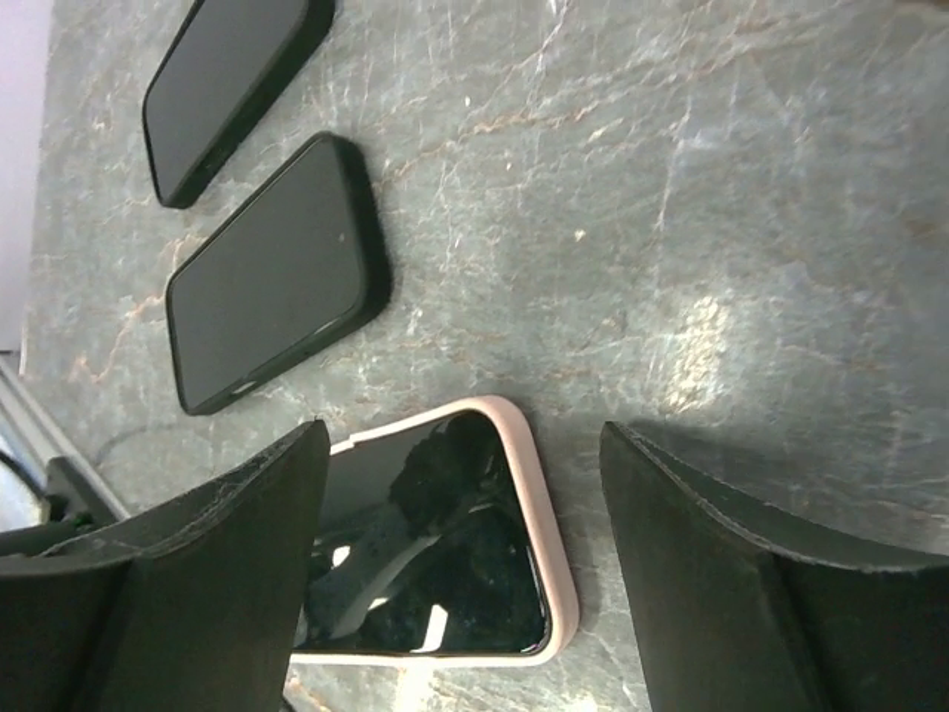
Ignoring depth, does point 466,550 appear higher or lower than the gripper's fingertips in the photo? lower
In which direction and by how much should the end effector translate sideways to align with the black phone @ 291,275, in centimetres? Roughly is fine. 7cm left
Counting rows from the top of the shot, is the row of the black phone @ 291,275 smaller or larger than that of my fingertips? smaller
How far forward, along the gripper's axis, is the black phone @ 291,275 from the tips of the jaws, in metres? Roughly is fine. 0.09m
